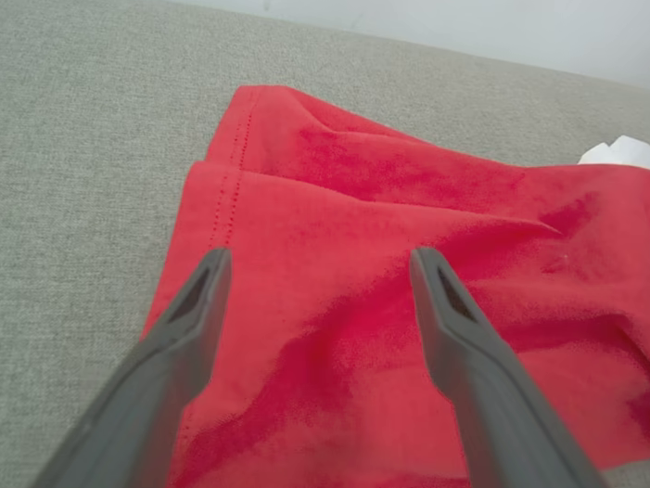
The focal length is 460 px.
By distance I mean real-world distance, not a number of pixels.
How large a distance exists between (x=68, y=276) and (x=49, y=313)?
14mm

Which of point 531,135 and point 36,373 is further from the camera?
point 531,135

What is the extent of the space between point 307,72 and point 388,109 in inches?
2.12

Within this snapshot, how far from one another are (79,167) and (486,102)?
0.245m

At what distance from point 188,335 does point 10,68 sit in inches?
8.17

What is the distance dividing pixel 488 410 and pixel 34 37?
0.276 m

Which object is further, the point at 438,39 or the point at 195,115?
the point at 438,39

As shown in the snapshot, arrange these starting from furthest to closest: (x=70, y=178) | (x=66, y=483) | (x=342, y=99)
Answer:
1. (x=342, y=99)
2. (x=70, y=178)
3. (x=66, y=483)

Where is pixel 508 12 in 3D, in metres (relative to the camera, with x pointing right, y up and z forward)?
(0.220, 0.278, 0.529)

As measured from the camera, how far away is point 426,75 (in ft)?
0.997

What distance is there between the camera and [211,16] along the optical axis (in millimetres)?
295

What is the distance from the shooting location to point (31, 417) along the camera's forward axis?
0.129 meters

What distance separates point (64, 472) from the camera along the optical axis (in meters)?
0.057

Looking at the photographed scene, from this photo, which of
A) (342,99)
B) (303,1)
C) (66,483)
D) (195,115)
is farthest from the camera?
(303,1)

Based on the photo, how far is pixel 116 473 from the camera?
59 millimetres

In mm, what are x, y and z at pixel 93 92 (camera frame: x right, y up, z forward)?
(-112, 73, 211)

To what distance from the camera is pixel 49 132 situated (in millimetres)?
189

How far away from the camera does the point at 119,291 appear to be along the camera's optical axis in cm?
15.5

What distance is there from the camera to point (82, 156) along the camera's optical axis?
0.609ft

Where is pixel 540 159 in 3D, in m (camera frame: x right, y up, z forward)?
(0.125, 0.049, 0.264)

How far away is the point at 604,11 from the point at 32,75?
0.631m

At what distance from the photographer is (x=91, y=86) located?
213mm

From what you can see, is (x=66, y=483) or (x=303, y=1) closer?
(x=66, y=483)
